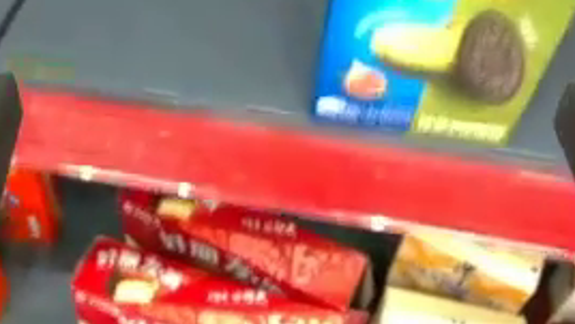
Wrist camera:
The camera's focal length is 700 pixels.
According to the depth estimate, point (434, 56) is 11.8 in from the camera.
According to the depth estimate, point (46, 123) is 13.6 in from the camera.
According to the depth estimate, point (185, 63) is 14.1 in from the camera.
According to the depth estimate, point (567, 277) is 25.9 in from the camera.
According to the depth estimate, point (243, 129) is 13.3 in from the camera.
